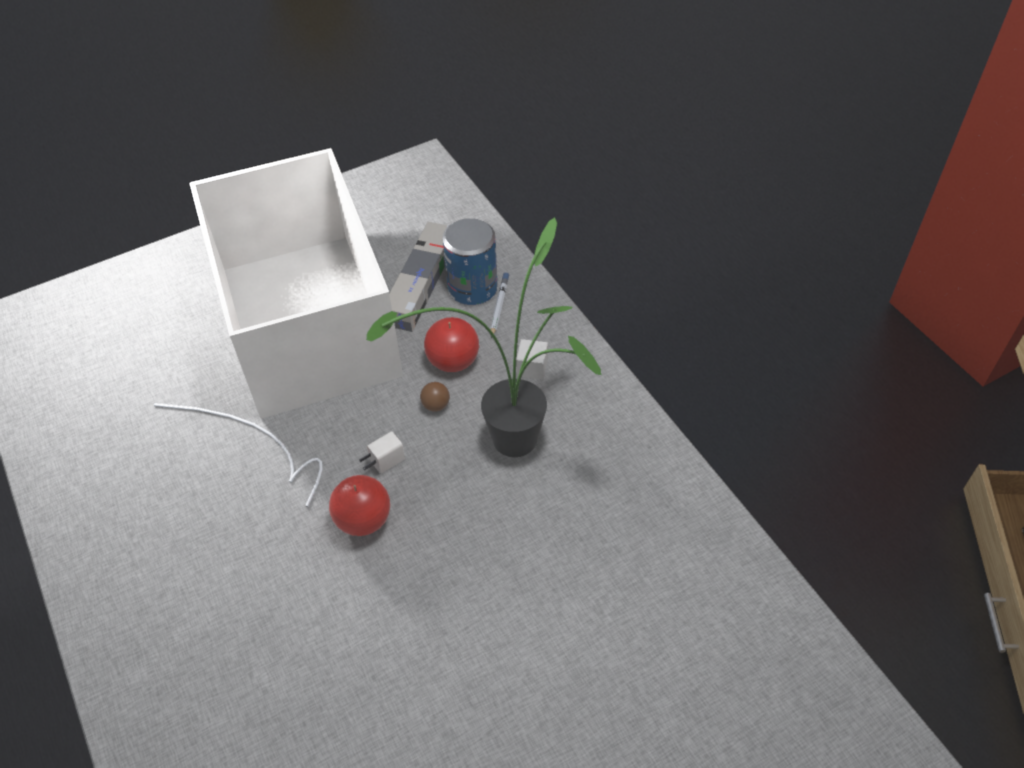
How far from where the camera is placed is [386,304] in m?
1.257

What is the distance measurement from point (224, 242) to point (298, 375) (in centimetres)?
29.8

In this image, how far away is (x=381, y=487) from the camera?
1200 mm

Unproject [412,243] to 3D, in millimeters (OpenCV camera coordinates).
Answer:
(-154, -217, 1538)

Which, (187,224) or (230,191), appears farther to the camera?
(187,224)

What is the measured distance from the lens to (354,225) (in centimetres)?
135.9

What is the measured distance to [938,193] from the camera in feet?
6.964

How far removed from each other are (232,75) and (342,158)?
553 millimetres

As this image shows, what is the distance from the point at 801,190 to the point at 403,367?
1.655 m

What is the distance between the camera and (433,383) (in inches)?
51.88

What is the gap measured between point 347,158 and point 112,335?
1.468 m

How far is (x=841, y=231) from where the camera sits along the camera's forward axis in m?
2.564

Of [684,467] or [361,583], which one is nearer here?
[361,583]

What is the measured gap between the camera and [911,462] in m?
2.123

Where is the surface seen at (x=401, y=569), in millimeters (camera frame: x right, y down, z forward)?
(-132, 222, 1192)

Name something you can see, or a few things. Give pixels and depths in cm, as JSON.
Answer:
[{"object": "pencil", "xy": [499, 302], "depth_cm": 144.5}]

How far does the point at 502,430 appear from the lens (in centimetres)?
122.4

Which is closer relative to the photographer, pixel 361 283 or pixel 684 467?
pixel 684 467
